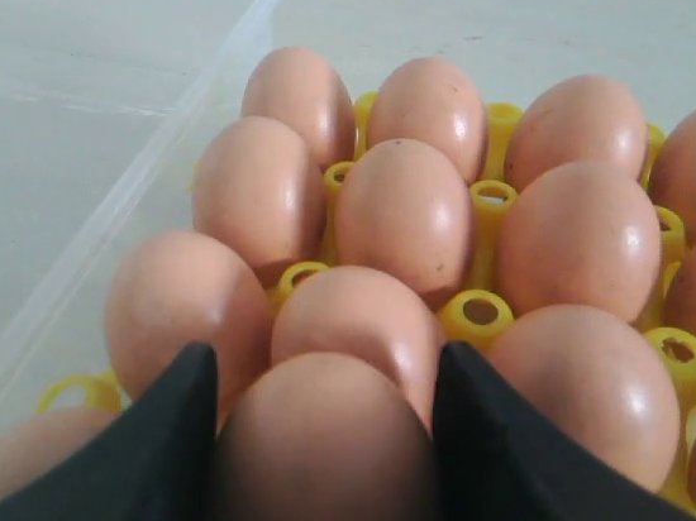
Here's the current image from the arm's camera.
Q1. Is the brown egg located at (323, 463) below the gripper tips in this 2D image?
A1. Yes

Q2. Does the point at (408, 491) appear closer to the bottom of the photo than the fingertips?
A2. Yes

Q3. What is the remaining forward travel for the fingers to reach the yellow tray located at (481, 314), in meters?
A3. Approximately 0.051 meters

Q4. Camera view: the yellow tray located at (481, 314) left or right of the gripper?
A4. Right

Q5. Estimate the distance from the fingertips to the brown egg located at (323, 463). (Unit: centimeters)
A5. Approximately 2.9 centimeters

